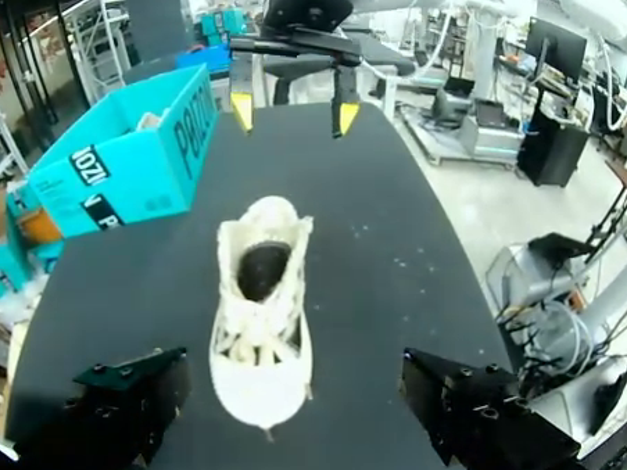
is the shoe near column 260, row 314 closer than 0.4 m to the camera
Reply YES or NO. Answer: YES
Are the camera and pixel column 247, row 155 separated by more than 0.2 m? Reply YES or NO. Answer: YES
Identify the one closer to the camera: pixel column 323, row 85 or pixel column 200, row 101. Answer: pixel column 200, row 101
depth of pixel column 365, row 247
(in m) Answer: around 0.383 m
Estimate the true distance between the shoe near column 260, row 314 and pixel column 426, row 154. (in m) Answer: around 1.914 m
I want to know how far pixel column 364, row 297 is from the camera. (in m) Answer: around 0.331 m
